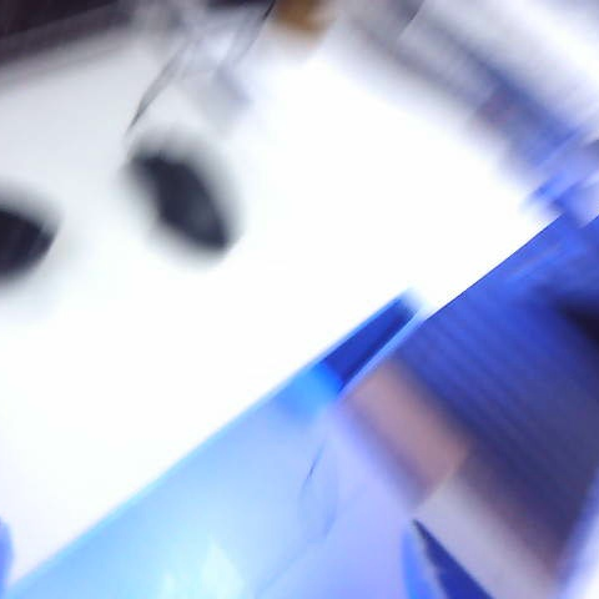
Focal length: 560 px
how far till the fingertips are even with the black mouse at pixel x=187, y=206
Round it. Roughly 32 cm.
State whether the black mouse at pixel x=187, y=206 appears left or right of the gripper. I'd say left.
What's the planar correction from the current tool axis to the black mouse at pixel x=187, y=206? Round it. Shift 4 cm to the left and 6 cm down.
